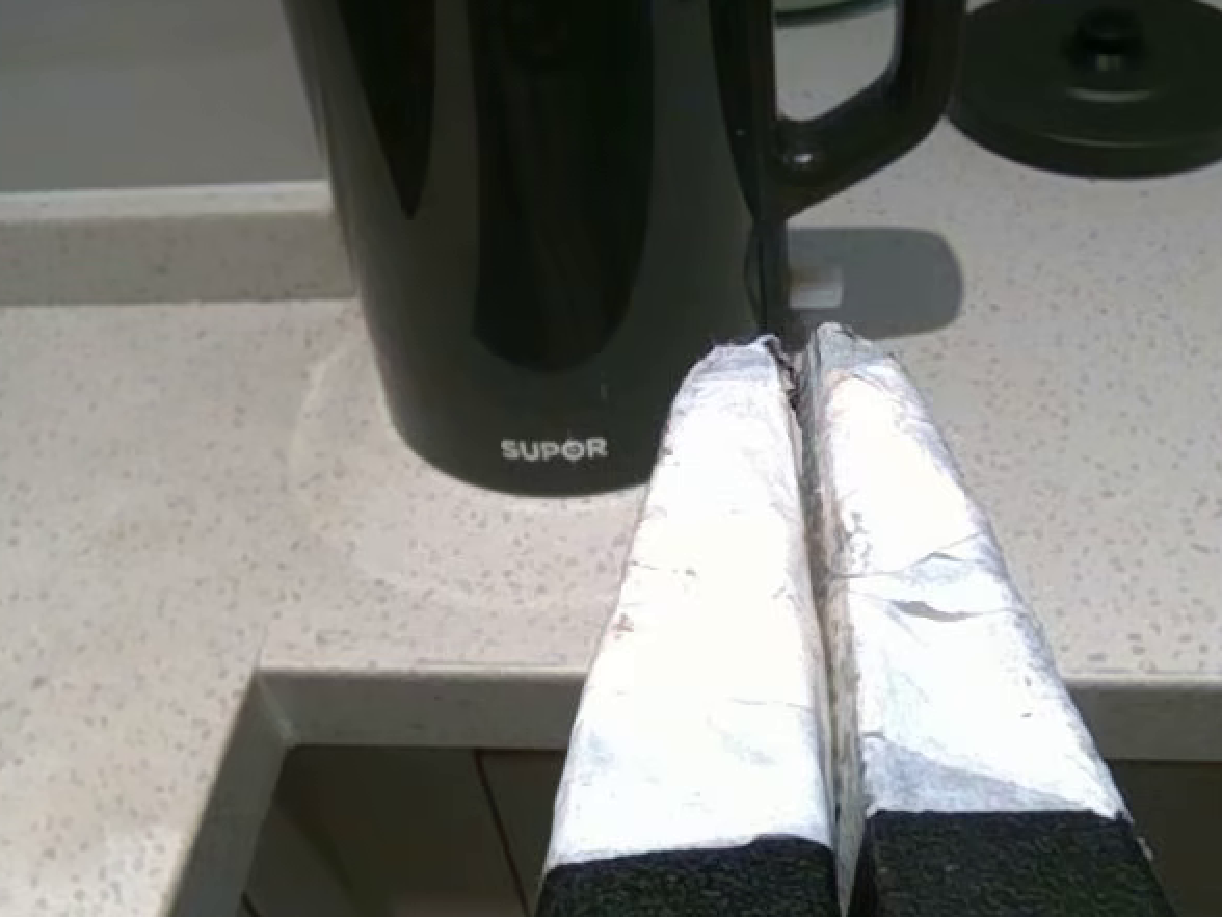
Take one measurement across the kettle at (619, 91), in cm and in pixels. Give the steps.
Actual size ~ 18.4 cm
Edge pixels: (306, 91), (948, 91)
Size in pixels = 948 - 306 = 642 px
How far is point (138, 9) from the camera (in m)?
0.46
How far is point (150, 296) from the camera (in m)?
0.52
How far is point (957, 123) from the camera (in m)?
0.57
